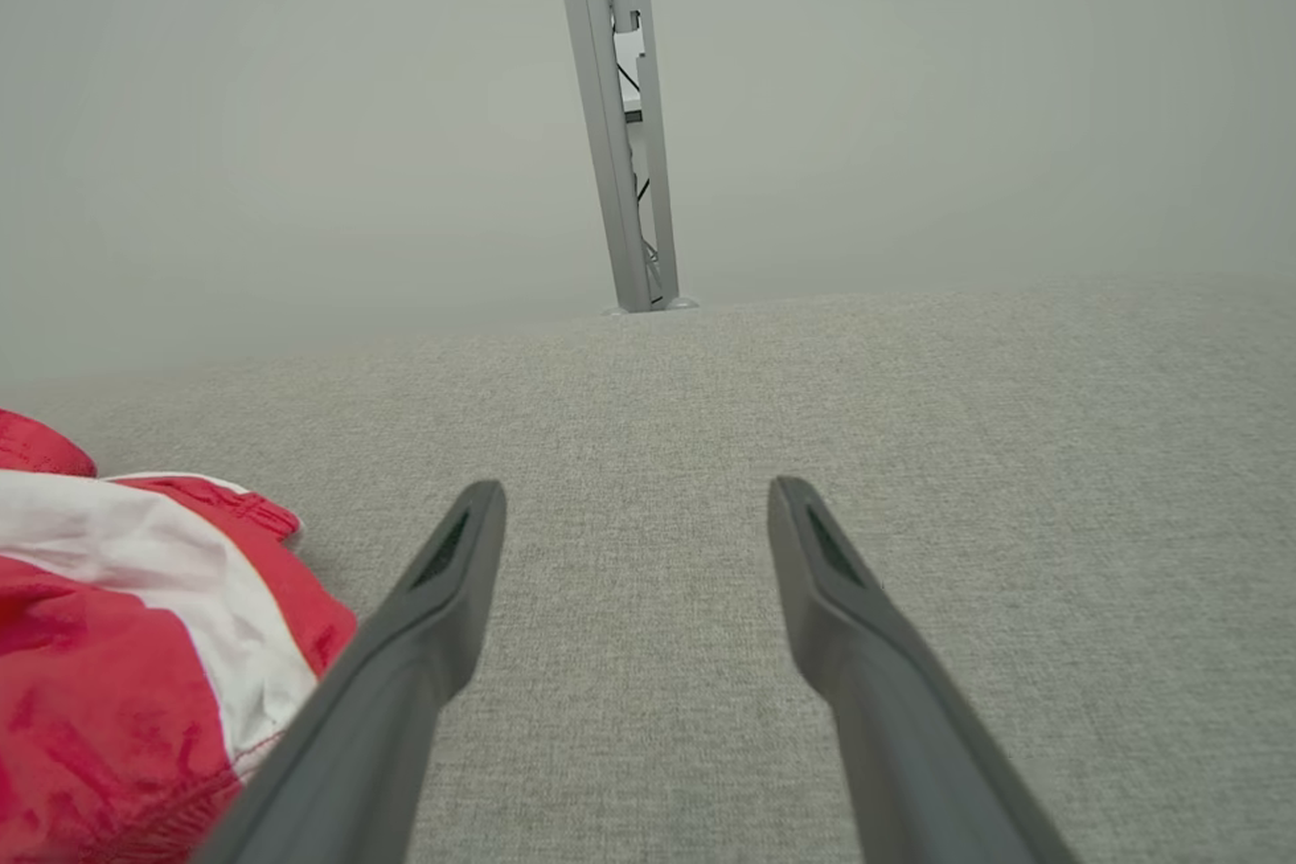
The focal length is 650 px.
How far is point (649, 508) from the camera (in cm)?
23.8
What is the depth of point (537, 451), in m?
0.28
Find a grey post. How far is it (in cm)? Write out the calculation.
Position in the image: (615, 110)
Edge pixels: (584, 113), (660, 104)
Size in pixels = √((660 − 584)² + (113 − 104)²) = 77 px
Real size ≈ 6.9 cm
Depth = focal length × real size / size in pixels = 650 × 6.9 / 77 = 58.2 cm
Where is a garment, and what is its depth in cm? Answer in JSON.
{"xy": [19, 600], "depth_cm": 16.0}
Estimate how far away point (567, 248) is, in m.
0.66
